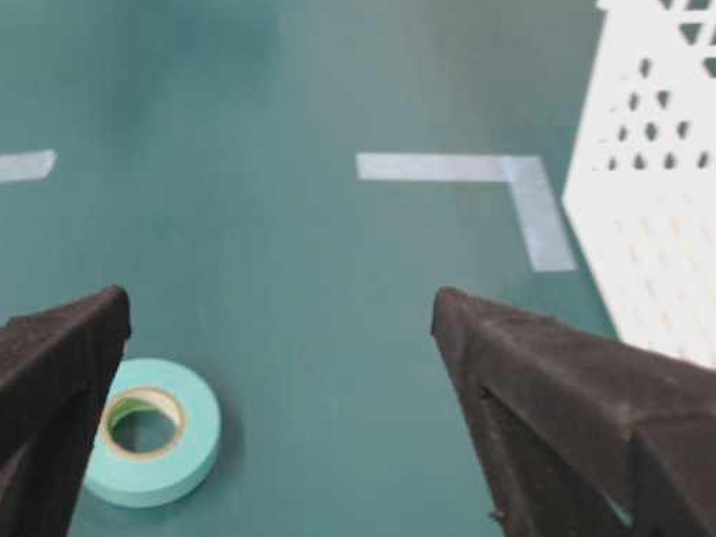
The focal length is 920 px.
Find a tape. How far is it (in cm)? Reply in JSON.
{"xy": [120, 476], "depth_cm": 30.3}
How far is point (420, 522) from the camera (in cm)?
30.9
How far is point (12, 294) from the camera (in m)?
0.369
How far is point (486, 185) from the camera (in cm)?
42.2
